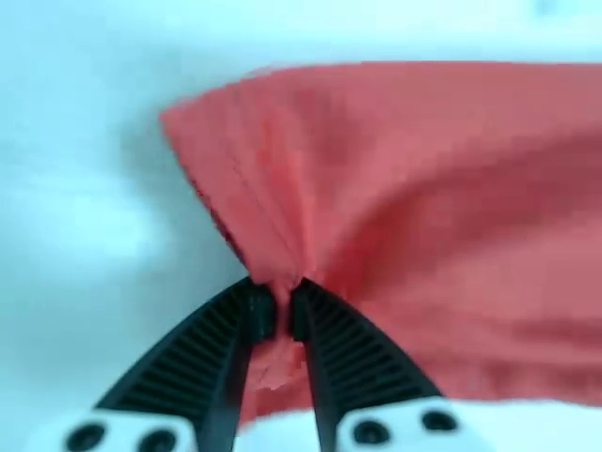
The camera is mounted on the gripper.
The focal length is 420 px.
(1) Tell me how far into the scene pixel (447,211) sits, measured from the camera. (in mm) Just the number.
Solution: 130
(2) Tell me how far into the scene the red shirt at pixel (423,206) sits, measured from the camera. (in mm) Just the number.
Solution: 129
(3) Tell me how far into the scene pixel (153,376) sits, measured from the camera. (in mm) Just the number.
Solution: 88
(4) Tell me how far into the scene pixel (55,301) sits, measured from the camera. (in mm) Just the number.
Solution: 152
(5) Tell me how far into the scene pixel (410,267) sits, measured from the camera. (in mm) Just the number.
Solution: 135
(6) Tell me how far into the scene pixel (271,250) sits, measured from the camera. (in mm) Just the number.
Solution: 126
